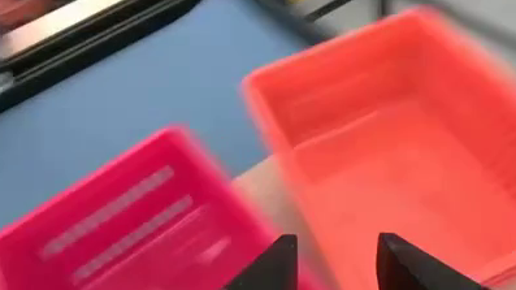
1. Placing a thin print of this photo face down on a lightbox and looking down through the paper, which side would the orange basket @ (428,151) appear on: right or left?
left
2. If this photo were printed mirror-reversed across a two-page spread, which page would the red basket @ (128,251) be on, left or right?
right
